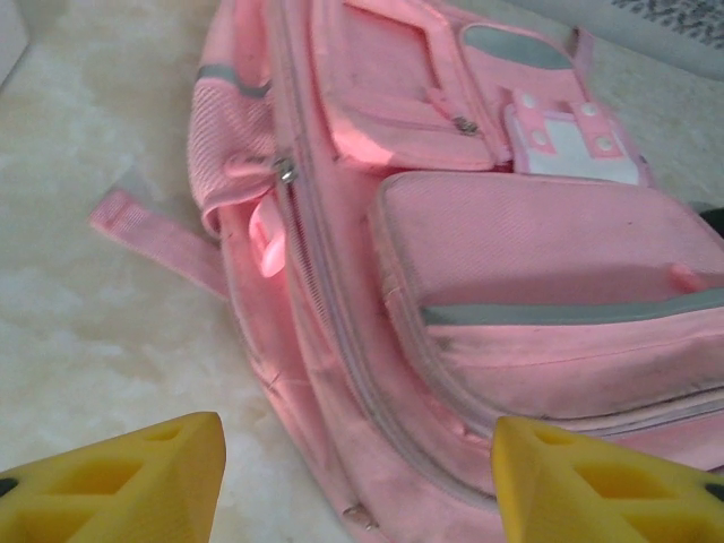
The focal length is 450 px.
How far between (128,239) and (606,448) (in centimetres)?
24.8

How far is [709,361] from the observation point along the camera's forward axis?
201 mm

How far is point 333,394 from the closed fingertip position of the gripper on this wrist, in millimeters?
96

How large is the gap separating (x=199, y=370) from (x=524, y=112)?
27.7cm

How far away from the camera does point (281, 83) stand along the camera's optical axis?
247 millimetres

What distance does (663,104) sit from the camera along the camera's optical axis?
0.582 meters

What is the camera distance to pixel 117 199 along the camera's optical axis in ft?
0.834

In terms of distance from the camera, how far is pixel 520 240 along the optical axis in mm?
231

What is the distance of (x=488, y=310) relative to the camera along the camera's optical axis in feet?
0.598

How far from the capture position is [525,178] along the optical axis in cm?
26.4

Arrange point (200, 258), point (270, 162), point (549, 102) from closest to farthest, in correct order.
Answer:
point (270, 162)
point (200, 258)
point (549, 102)

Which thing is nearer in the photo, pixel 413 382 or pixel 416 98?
pixel 413 382

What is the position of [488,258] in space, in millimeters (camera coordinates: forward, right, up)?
(217, 65, 8)

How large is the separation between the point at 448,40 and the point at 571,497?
1.090 feet

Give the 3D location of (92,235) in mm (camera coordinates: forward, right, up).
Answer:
(242, -144, 22)

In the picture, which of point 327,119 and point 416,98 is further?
point 416,98

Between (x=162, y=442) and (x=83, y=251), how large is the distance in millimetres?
200

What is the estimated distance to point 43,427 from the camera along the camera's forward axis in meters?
0.203

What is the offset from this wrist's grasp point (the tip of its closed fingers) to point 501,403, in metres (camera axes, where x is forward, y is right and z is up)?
(0.076, 0.056, -0.015)

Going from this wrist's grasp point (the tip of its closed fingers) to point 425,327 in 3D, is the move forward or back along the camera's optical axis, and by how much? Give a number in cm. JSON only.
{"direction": "forward", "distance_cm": 8.3}

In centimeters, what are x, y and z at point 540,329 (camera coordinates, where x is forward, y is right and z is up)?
(18.1, 7.6, -2.2)

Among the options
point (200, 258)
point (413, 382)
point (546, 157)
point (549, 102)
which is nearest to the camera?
point (413, 382)

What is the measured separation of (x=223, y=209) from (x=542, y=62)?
0.956 ft

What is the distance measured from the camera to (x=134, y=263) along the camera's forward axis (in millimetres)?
245

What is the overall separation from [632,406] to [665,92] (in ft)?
1.990

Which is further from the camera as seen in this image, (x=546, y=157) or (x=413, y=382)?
(x=546, y=157)

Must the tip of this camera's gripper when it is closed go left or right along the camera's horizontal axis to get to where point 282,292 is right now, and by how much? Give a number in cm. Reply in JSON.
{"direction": "left", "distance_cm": 3.7}
